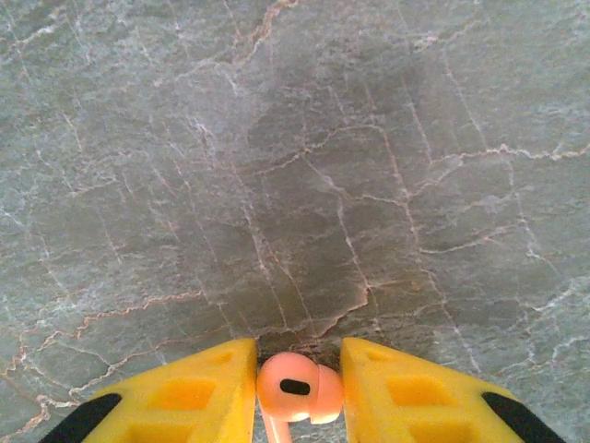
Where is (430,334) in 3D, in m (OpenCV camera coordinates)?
(0.032, 0.028, 0.088)

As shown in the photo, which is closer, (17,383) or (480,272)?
(480,272)

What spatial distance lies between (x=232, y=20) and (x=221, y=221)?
1.70 inches

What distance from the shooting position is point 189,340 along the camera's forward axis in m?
0.097

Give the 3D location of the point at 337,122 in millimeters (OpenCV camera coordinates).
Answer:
(8, -20, 76)

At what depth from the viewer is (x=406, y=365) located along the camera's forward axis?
0.074 m

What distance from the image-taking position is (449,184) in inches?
3.01

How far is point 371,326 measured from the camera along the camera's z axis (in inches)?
3.51

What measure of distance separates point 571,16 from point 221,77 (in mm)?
67

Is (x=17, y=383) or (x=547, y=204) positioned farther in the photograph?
(x=17, y=383)

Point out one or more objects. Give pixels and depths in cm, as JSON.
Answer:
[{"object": "earbud", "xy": [293, 388], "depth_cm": 8.6}]

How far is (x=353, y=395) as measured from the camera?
77mm

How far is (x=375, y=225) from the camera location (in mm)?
81

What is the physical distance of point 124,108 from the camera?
0.080 m

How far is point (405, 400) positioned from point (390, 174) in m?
0.046

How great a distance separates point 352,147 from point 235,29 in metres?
0.034

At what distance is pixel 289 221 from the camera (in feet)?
0.274
